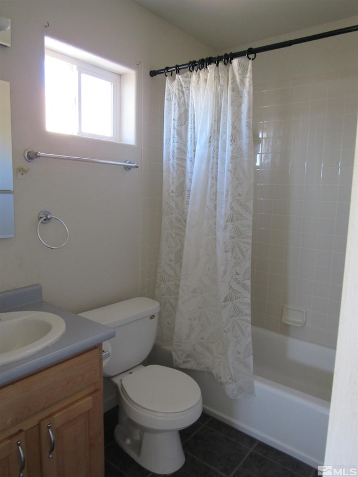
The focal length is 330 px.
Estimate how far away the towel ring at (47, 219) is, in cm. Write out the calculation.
Edges: (48, 211), (48, 248)
Actual span ≈ 18.7 cm
Span in the image = 248 - 211 = 37 px
Distance from the camera = focal length * actual span / span in the image = 330 * 18.7 / 37 = 166.8 cm
